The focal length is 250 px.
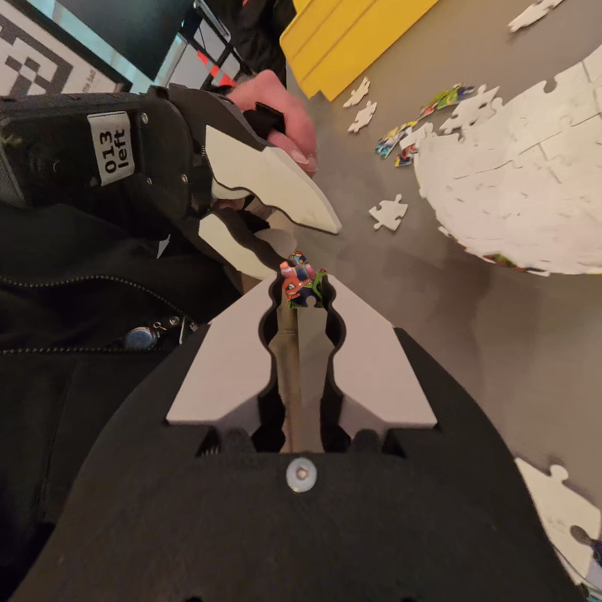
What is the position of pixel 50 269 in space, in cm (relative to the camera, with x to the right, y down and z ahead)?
(-22.6, -2.9, 22.8)

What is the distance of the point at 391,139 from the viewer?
0.838ft

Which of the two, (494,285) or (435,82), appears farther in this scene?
(435,82)

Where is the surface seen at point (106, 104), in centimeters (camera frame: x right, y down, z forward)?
(-11.2, -11.3, 14.6)

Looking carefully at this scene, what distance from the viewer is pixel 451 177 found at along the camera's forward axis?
0.349ft

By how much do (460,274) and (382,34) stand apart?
0.337 metres

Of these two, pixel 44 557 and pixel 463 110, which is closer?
pixel 44 557

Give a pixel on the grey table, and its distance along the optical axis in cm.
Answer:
(423, 325), 17.7 cm

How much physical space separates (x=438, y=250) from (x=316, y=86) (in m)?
0.322

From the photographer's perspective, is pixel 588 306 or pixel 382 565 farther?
pixel 588 306

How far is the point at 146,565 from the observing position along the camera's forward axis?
39mm

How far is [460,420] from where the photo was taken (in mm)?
64

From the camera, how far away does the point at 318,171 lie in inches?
13.24

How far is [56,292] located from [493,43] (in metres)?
0.438

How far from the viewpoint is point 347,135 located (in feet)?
1.045

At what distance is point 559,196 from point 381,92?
29.8 cm

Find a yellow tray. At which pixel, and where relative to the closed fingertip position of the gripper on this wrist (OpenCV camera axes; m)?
(342, 39), offset (0.050, -0.307, 0.158)

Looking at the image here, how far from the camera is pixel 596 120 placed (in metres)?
0.086

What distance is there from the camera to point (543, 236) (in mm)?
86
